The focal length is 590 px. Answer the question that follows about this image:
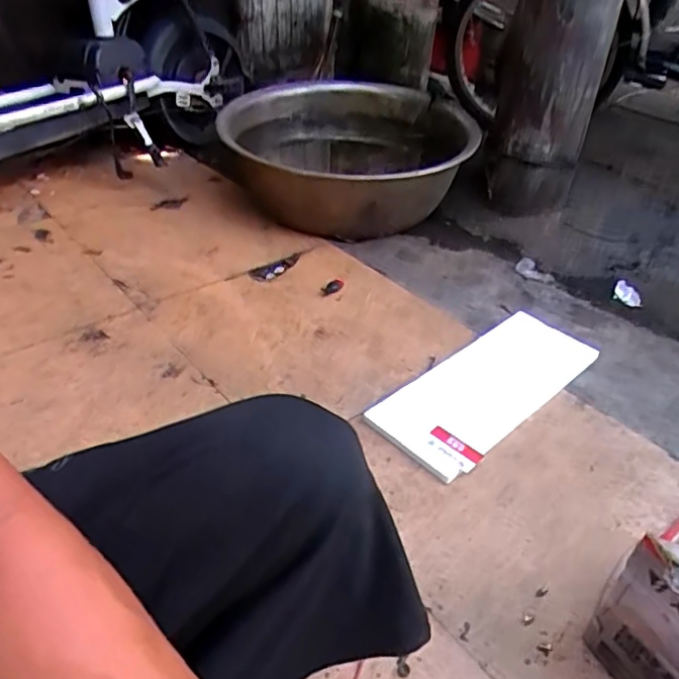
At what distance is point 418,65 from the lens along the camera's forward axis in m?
2.323

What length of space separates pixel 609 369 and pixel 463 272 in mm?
459

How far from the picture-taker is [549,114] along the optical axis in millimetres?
1512

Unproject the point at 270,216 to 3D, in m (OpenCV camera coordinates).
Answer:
(-0.192, -0.340, 1.648)

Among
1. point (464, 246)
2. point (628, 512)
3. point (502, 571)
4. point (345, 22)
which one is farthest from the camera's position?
point (345, 22)

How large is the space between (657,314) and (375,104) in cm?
105.8

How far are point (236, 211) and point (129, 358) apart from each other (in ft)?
2.430

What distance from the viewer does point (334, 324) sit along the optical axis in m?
1.214

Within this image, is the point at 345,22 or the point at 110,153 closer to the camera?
the point at 110,153

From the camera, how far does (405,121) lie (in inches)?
71.48

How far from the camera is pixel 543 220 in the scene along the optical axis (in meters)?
1.628

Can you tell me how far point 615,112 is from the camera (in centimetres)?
246.2

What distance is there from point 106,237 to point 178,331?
476 millimetres

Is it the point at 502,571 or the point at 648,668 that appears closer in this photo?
the point at 648,668

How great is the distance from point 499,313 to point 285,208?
652 millimetres

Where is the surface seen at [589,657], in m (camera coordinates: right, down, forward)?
(0.286, 0.363, 0.680)

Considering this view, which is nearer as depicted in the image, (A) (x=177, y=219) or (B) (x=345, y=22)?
(A) (x=177, y=219)

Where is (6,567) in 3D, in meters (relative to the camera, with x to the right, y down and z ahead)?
(-0.150, 0.103, 0.268)

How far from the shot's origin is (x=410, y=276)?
143.2cm

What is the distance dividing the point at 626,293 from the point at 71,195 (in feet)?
4.744

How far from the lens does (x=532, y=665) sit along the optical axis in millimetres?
672

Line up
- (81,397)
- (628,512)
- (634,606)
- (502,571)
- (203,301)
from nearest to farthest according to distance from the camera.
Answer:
(634,606) < (502,571) < (628,512) < (81,397) < (203,301)

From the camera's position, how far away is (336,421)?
1.262 feet
